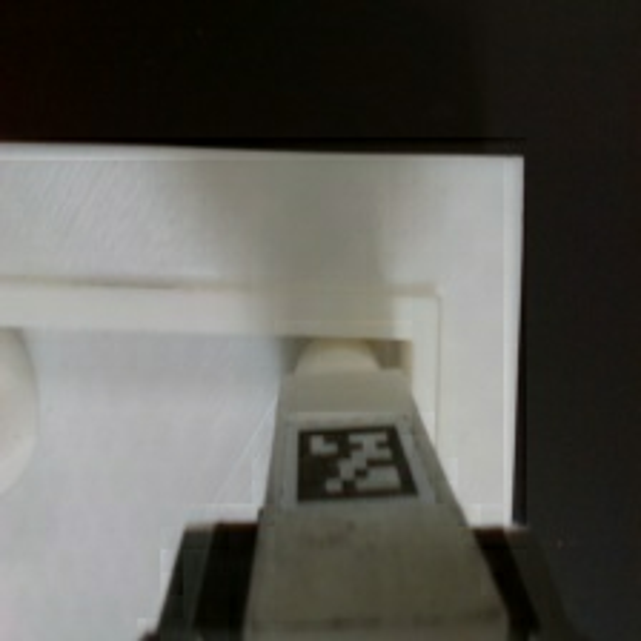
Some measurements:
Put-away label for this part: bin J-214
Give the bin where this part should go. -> J-214
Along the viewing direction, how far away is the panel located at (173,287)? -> 11.8cm
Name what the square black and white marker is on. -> the gripper finger
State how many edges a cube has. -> 12 edges
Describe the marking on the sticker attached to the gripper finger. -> black and white square code
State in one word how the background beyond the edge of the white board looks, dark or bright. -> dark
